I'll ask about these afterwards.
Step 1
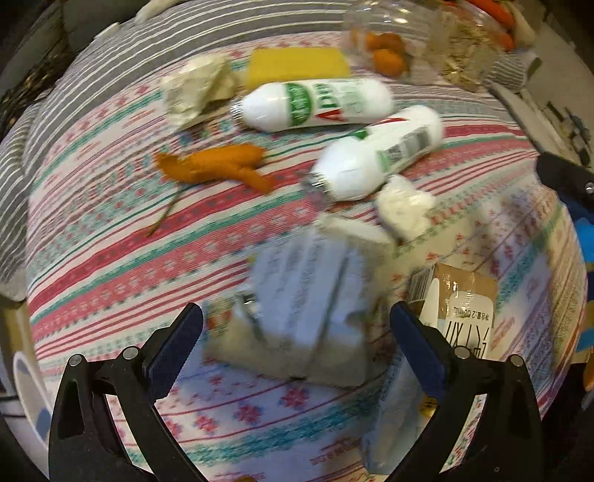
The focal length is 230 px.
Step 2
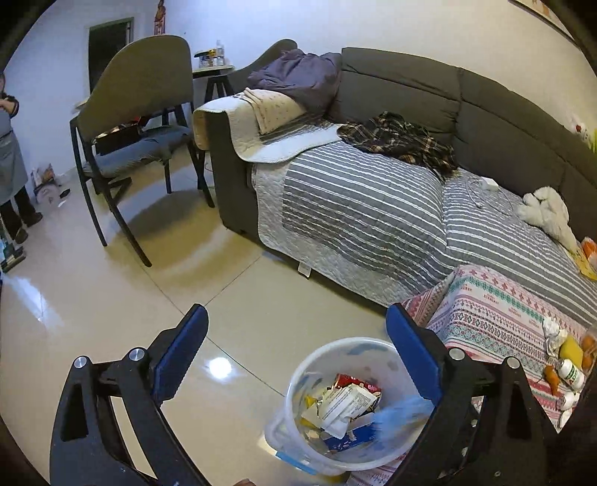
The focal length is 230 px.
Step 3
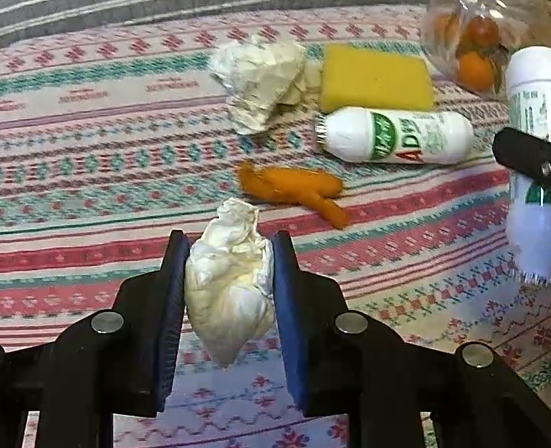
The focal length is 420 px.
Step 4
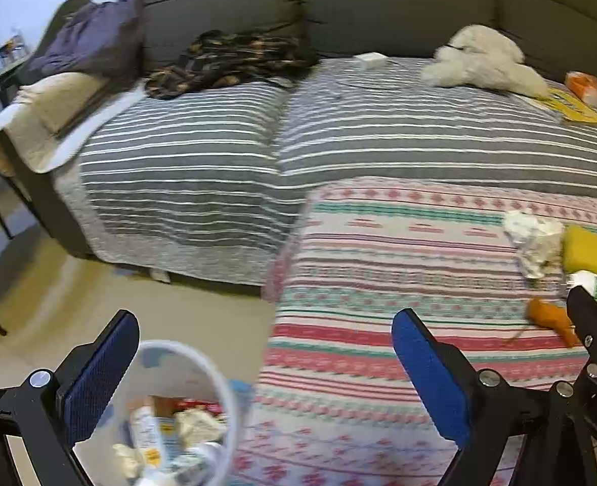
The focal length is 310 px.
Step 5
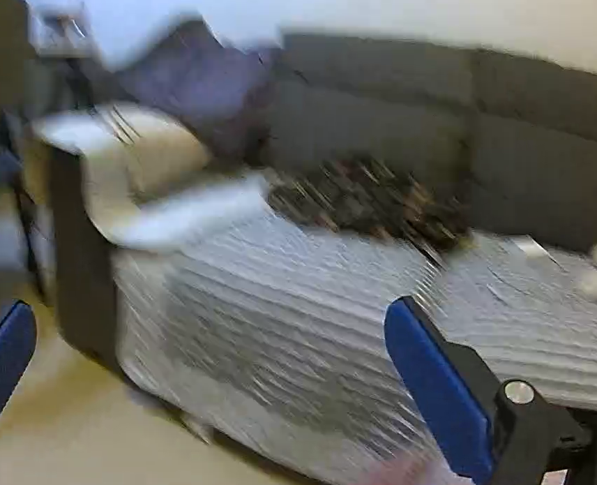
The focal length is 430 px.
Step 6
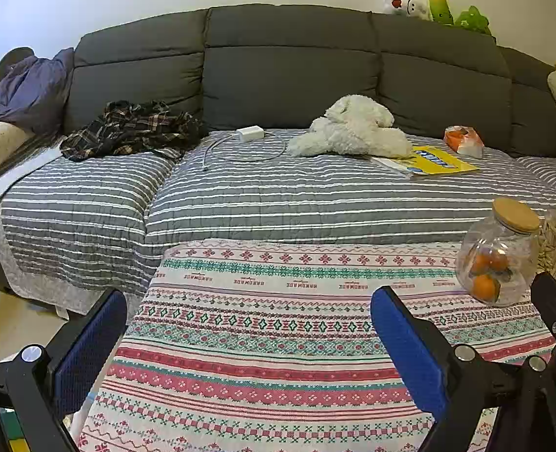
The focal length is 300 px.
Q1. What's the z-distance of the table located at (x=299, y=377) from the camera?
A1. 28.6 centimeters.

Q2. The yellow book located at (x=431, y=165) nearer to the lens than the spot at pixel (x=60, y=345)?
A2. No.

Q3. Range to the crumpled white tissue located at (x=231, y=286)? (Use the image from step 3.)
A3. 11.8 centimeters.

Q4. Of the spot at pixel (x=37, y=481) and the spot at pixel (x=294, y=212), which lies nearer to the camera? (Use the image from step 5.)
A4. The spot at pixel (x=37, y=481).

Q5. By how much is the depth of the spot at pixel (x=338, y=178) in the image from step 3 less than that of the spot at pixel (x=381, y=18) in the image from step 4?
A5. 38.6 centimeters.

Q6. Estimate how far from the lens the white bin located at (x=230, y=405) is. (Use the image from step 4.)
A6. 22.8 centimeters.

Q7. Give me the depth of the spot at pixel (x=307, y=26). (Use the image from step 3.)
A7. 35.5 centimeters.

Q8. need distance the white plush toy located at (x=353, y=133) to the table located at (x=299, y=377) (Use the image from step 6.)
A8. 51.1 centimeters.

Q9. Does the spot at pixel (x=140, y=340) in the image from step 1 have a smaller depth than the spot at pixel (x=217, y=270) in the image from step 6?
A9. Yes.

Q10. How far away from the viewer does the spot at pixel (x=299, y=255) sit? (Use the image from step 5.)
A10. 67.7 centimeters.

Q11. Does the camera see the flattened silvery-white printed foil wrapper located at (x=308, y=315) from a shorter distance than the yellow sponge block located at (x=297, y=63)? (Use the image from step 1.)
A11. Yes.

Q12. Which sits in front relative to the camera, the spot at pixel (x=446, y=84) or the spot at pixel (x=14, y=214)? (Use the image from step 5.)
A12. The spot at pixel (x=446, y=84).

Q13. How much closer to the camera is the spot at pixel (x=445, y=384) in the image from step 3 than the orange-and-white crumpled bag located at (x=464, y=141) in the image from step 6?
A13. 66.0 centimeters.

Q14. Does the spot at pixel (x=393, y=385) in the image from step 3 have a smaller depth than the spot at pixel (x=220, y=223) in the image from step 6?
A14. Yes.

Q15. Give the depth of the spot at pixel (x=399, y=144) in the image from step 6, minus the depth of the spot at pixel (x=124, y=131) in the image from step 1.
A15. 48.5 centimeters.

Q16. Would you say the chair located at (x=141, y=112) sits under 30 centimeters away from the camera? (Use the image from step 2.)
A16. No.

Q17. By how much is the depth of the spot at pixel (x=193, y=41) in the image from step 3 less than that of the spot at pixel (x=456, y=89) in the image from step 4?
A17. 17.3 centimeters.

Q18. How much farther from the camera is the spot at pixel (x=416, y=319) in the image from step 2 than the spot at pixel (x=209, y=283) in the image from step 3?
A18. 35.4 centimeters.

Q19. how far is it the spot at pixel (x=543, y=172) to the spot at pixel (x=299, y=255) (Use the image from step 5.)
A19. 63.8 centimeters.

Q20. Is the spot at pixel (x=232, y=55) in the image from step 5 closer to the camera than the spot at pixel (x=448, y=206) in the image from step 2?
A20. No.

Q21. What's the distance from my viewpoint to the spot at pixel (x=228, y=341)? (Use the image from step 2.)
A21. 59.4 centimeters.

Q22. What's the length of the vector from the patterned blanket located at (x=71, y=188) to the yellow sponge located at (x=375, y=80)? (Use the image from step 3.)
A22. 23.1 centimeters.

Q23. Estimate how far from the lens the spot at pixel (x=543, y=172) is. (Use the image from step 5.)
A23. 88.6 centimeters.

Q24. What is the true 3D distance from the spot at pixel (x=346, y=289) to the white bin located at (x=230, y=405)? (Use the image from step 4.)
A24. 15.0 centimeters.

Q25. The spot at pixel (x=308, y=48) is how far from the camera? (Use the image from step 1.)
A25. 15.6 centimeters.

